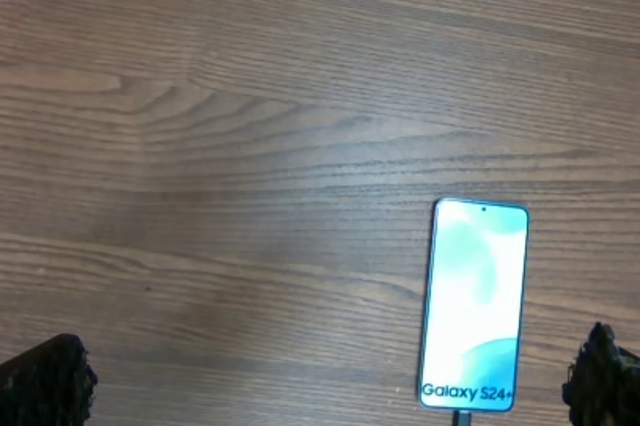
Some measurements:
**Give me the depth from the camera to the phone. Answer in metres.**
0.386

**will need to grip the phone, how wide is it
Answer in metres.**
0.074

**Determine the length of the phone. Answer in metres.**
0.157

